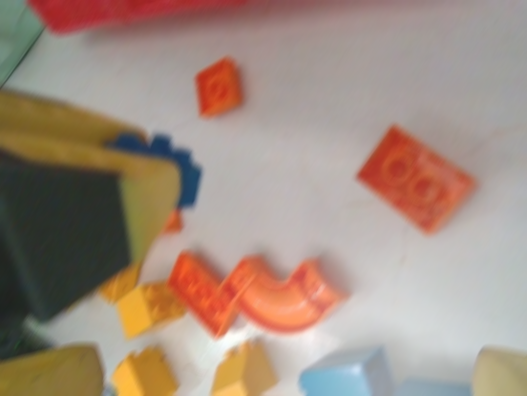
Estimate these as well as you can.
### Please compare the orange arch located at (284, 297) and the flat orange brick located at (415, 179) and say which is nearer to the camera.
The flat orange brick

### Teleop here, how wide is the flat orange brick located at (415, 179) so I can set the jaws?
~3.1 centimeters

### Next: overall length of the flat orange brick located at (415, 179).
~4.8 centimeters

